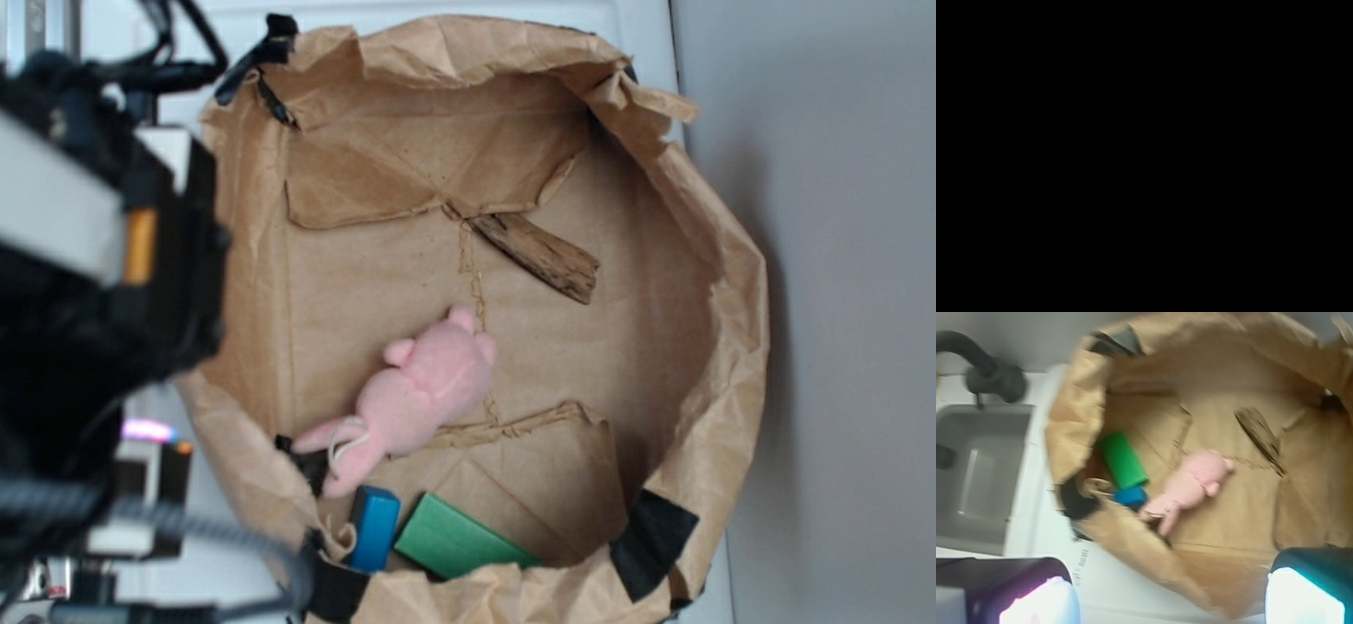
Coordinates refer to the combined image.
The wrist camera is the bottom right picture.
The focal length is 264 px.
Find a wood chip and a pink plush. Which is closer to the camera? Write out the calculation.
Wood chip: at (1260, 435), depth ≈ 26.5 cm
Pink plush: at (1191, 486), depth ≈ 23.1 cm
Comparison: 23.1 < 26.5
Closer: pink plush
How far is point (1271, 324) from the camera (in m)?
0.200
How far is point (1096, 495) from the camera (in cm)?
15.0
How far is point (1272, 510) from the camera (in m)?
0.259
